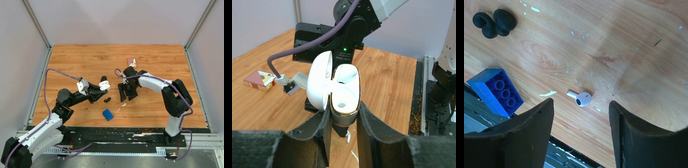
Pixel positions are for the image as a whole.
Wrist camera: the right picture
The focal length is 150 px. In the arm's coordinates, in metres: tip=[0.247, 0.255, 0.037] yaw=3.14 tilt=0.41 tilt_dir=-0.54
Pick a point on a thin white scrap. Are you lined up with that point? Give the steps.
Thin white scrap: at (548, 94)
Going straight down, the gripper lands at: (588, 87)
Gap right in the image ≈ -0.059 m
Gap up in the image ≈ -0.030 m
Image right, in the arm's axes = (cos(yaw), sin(yaw)) = (cos(3.14), sin(3.14)) = (-1.000, 0.002)
Image up, in the arm's axes = (-sin(yaw), cos(yaw)) = (-0.002, -1.000)
Move = gap right * image right + gap up * image up = -0.059 * (-1.000, 0.002) + (-0.030) * (-0.002, -1.000) = (0.059, 0.030) m
Goal = tip + move = (0.247, 0.255) + (0.059, 0.030) = (0.306, 0.285) m
Distance to move = sqrt(0.059^2 + 0.030^2) = 0.066 m
Lined up (within 0.02 m)? 0.066 >= 0.02, so no
